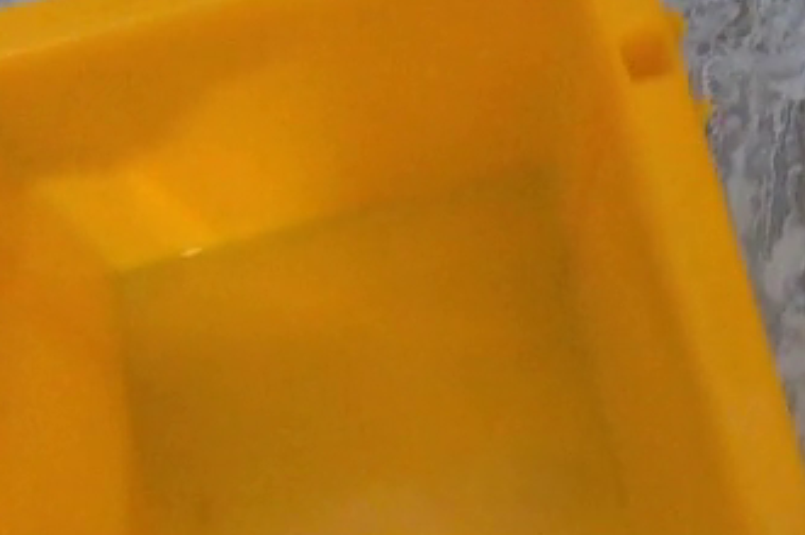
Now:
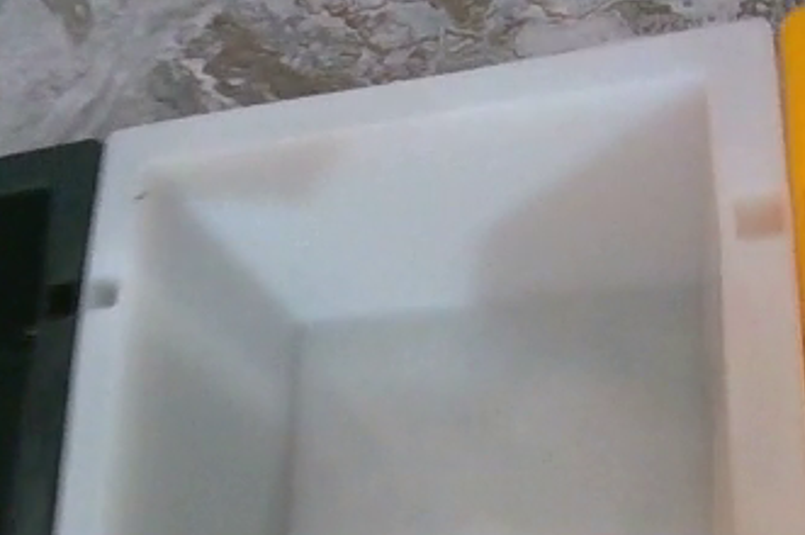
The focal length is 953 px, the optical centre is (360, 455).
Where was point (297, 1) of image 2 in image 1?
out of view
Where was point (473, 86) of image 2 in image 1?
out of view
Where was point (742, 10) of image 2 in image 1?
hidden
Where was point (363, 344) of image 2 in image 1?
out of view
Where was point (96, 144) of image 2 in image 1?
out of view
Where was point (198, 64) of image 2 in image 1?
out of view
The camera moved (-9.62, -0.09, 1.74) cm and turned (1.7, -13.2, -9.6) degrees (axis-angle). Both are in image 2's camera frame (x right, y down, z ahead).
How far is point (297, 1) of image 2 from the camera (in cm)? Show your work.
Same point in image 1: out of view, so can't triangulate
Depth by eye ≈ 28.1 cm
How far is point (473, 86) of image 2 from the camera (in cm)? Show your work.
Same point in image 1: out of view, so can't triangulate
Depth by eye ≈ 16.1 cm
